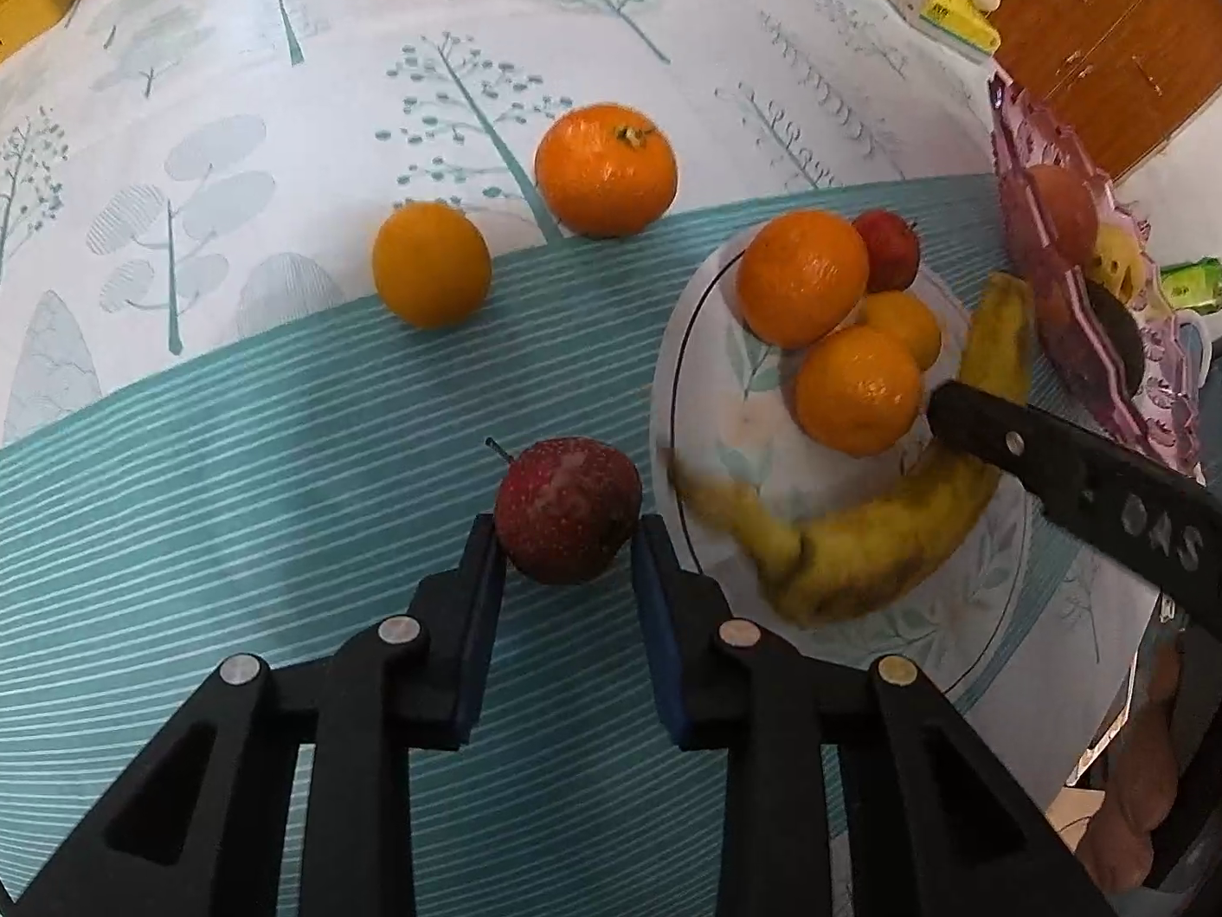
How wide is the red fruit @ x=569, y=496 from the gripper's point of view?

approx. 2.9 centimetres

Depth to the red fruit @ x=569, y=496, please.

approx. 10.3 centimetres

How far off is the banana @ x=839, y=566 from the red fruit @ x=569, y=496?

approx. 8.4 centimetres

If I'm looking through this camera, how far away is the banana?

approx. 12.8 centimetres

